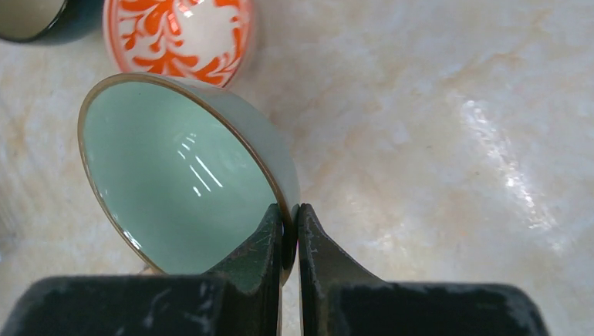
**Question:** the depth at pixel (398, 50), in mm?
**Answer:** about 235 millimeters

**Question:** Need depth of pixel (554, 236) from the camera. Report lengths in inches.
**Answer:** about 8.7 inches

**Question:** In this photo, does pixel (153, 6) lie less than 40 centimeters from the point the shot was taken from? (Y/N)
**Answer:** Y

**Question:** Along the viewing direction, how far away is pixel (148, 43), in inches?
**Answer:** about 10.0 inches

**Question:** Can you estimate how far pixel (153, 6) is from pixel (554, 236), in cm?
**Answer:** about 32.9 centimeters

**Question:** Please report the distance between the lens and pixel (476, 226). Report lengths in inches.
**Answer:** about 9.3 inches

